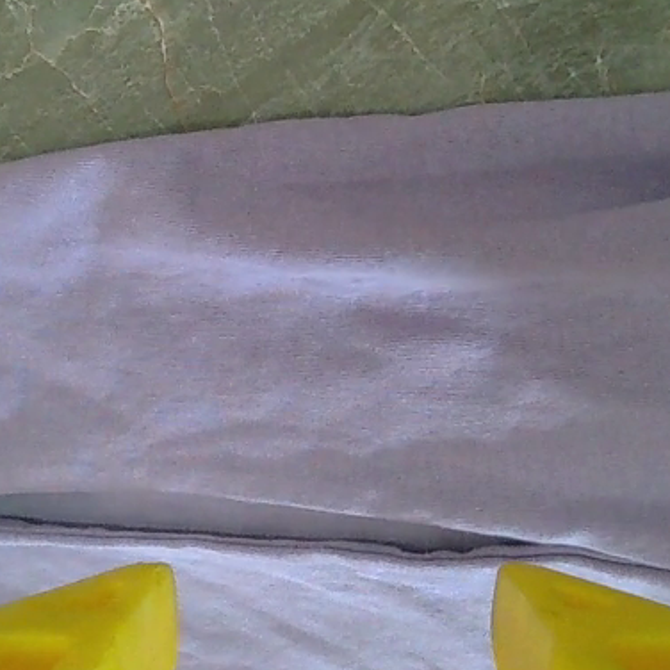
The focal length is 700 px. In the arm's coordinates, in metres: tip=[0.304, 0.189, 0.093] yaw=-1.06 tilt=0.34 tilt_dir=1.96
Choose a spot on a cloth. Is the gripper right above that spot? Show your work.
Cloth: pixel (332, 367)
Going straight down, the gripper lands at: (445, 364)
Offset right in the picture ~ -0.028 m
Offset up in the picture ~ -0.005 m
Picture right, in the arm's axes = (cos(yaw), sin(yaw)) = (cos(-1.06), sin(-1.06)) = (0.489, -0.872)
Picture up, in the arm's axes = (-sin(yaw), cos(yaw)) = (0.872, 0.489)
Move = offset right * picture right + offset up * picture up = -0.028 * (0.489, -0.872) + (-0.005) * (0.872, 0.489) = (-0.018, 0.022) m
New position = tip + move = (0.304, 0.189) + (-0.018, 0.022) = (0.286, 0.211) m
Distance to move = sqrt((-0.018)**2 + 0.022**2) = 0.028 m
Lined up (within 0.02 m)? 0.028 >= 0.02, so no
